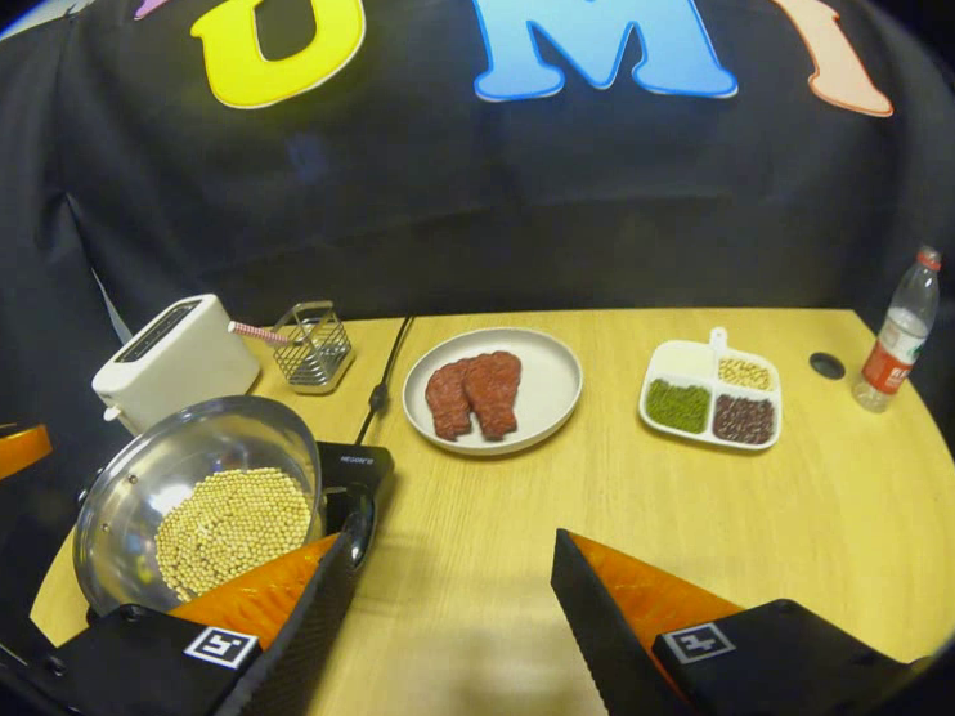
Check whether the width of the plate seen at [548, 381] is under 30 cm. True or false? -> true
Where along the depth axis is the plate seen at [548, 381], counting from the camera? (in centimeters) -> 47.3 cm.
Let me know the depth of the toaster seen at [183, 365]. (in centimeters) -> Roughly 46.2 cm from the viewpoint.
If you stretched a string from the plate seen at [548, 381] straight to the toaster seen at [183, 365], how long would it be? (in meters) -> It's about 0.469 m.
